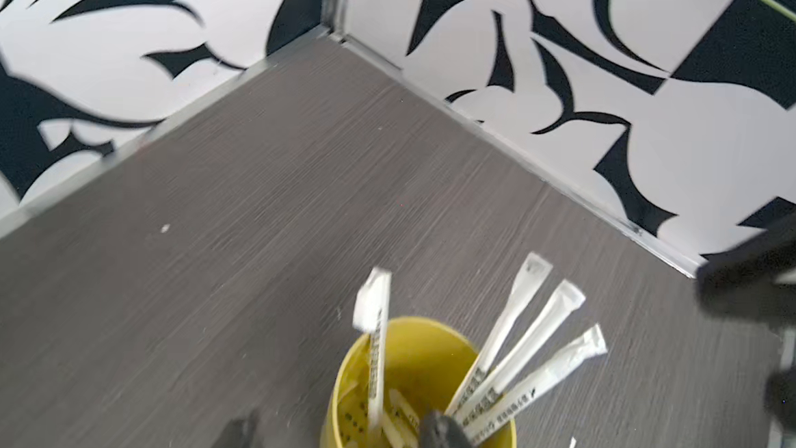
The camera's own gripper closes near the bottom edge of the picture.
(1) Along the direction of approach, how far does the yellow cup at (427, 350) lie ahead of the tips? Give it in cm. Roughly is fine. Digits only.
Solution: 18
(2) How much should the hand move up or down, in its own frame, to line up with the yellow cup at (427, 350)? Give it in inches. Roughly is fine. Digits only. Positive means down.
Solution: 6
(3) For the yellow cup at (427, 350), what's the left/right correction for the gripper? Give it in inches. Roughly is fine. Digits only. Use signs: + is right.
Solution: 3
